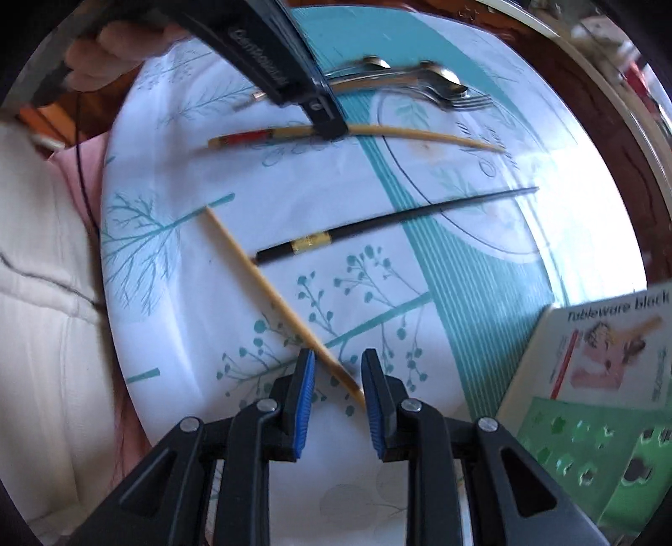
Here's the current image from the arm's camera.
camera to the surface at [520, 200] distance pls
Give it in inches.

6.0

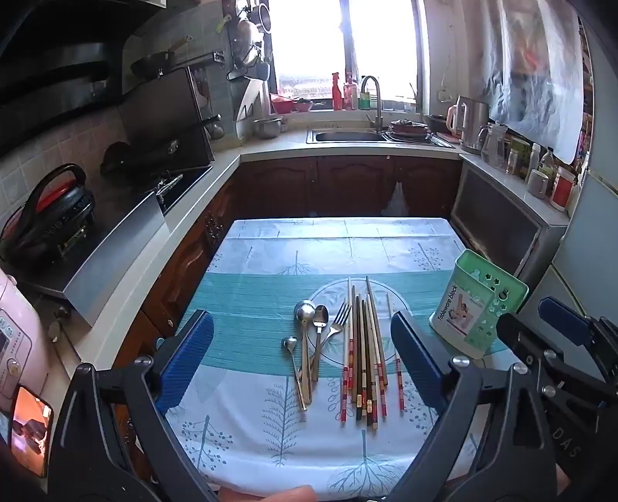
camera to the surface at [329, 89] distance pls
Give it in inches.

53.2

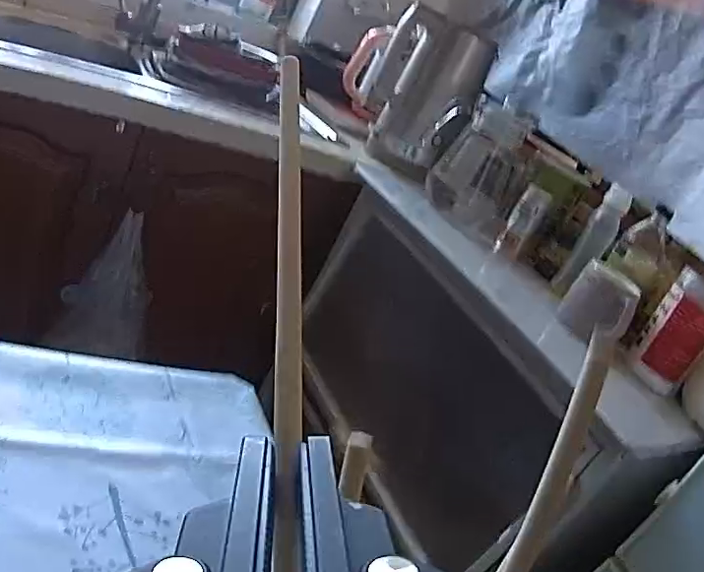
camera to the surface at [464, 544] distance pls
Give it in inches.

26.9

